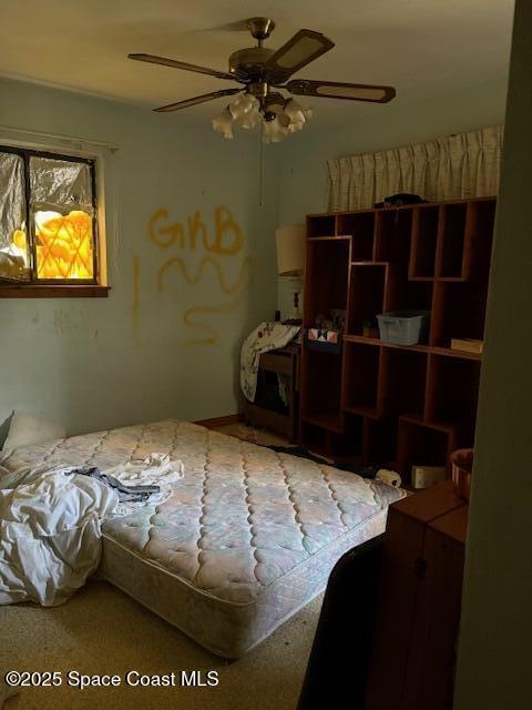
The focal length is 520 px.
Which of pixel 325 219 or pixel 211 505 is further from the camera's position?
pixel 325 219

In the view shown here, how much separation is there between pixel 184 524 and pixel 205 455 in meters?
0.89

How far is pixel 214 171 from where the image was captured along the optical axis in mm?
4211

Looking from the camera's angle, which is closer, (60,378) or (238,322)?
(60,378)

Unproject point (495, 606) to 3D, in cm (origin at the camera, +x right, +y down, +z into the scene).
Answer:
(33, 36, 74)

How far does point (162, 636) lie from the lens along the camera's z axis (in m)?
1.86

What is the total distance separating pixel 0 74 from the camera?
3.12 m

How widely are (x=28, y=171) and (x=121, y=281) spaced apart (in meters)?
0.93

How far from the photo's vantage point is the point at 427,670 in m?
0.94

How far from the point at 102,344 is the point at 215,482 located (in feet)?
5.47

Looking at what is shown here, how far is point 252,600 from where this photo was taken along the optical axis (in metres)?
1.74

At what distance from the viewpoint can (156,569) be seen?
1924 mm

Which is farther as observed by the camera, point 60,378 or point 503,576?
point 60,378

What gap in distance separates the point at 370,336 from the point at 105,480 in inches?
75.5

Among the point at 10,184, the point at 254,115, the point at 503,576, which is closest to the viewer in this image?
the point at 503,576

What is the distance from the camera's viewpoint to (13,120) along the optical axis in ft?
10.7

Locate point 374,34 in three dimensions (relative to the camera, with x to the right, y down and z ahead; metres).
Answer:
(0.53, -1.55, 2.51)

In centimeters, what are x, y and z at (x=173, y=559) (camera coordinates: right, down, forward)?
(-35, 77, 194)

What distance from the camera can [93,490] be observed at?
2307 millimetres

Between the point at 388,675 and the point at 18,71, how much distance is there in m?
3.54

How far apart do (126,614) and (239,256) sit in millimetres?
3105

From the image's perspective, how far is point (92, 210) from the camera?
373 cm

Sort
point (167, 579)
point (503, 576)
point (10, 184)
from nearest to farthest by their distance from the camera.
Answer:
point (503, 576)
point (167, 579)
point (10, 184)
